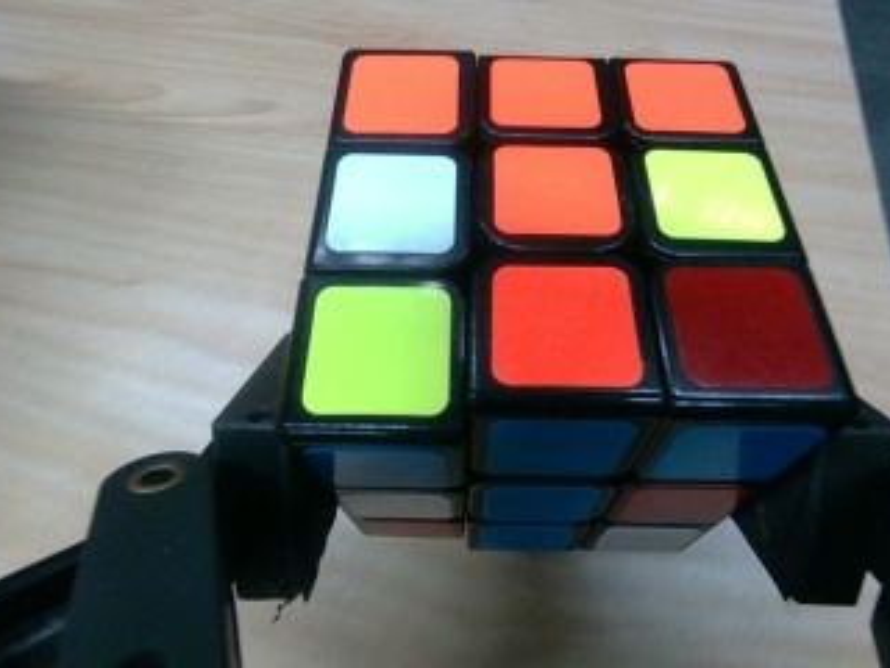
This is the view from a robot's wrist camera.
Checking: how far is the multicoloured puzzle cube located at (568, 368) from my camera right now? Answer in cm. No need to be exact. Tell me briefly. Answer: Maybe 6 centimeters.
How wide is the multicoloured puzzle cube located at (568, 368) from the gripper's point of view? Answer in cm. No need to be exact. Tell me briefly. Answer: roughly 5 centimeters
